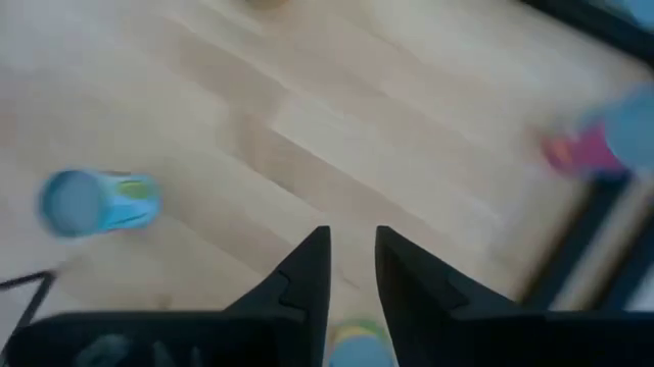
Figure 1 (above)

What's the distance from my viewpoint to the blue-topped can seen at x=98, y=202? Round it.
~29cm.

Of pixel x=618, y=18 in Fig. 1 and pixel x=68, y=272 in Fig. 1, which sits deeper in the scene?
Pixel x=68, y=272 in Fig. 1.

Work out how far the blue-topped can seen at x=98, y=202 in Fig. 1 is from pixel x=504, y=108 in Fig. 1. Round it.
~40cm.

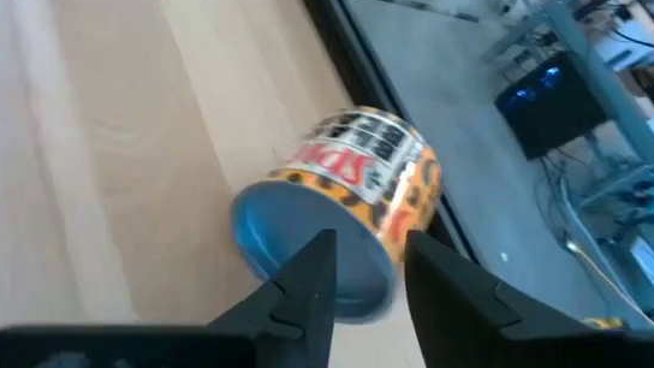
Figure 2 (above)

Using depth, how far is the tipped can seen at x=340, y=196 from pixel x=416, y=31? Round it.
~260cm.

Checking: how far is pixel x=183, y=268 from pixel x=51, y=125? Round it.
~7cm.

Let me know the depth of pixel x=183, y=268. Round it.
~14cm.

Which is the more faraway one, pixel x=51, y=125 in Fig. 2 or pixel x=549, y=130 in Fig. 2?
Pixel x=549, y=130 in Fig. 2.

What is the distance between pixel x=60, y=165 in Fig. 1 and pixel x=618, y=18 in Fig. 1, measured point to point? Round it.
~61cm.

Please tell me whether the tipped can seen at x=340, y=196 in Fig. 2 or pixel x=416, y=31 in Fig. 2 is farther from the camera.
Pixel x=416, y=31 in Fig. 2.

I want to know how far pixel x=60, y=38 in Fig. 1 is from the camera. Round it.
~39cm.

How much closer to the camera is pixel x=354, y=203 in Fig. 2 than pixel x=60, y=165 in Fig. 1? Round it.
26cm.

